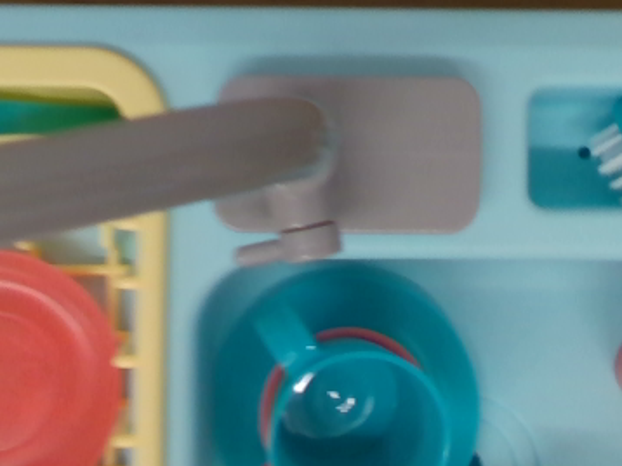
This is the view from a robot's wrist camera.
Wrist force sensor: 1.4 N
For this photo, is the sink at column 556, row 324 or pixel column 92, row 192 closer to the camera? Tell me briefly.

Looks like pixel column 92, row 192.

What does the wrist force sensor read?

The wrist force sensor reads 1.4 N.

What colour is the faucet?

The faucet is grey.

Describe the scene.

This is a top-down view of what looks like a toy kitchen sink with a grey faucet. A teal cup rests on other round dishes in the light blue basin. On the left, a yellow rack stands beside the basin, with a round red dish in it.

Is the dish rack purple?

No, the dish rack is yellow.

